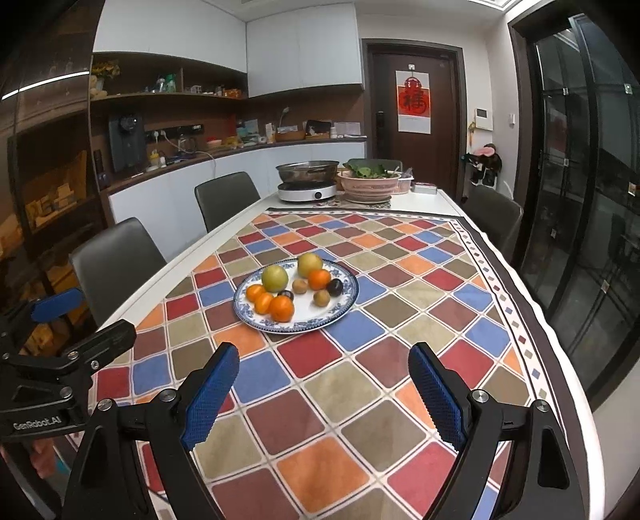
(1) Point (x=272, y=411) vs the blue-and-white plate at pixel (x=340, y=310): is the first one farther from the camera?
Solution: no
(2) Tell me if the steel pot at pixel (x=307, y=176) is nearer to the camera than 0.38 m.
Solution: no
(3) Would you say point (x=472, y=326) lies more than 0.5 m from where the camera is?
Solution: no
